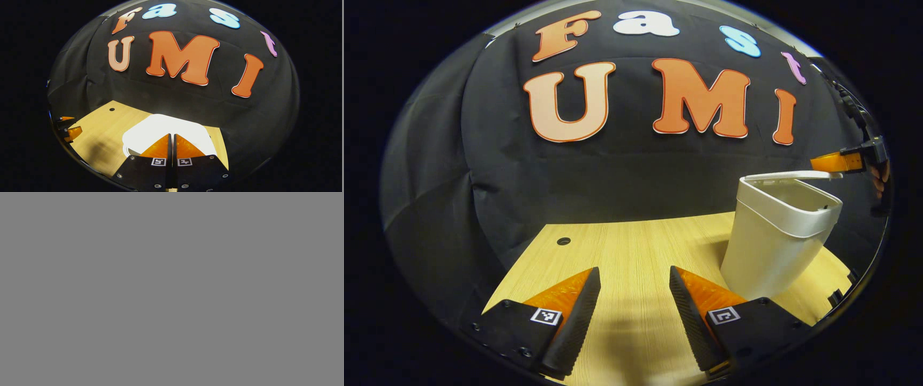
Who's closer to the camera, the spot at pixel 176,112 or the spot at pixel 203,63?
The spot at pixel 203,63 is closer to the camera.
From where this photo was taken, how far away is the spot at pixel 136,108?
The camera is 699 millimetres from the spot at pixel 136,108.
dist the spot at pixel 203,63 to the spot at pixel 232,79?
I get 175 millimetres.
How much distance separates the camera from the spot at pixel 199,62?
That's 350 millimetres.
Compute the depth of the spot at pixel 183,47 in camera coordinates.
Roughly 325 millimetres.
Distance of the spot at pixel 232,79 from the lens?
Roughly 343 millimetres.
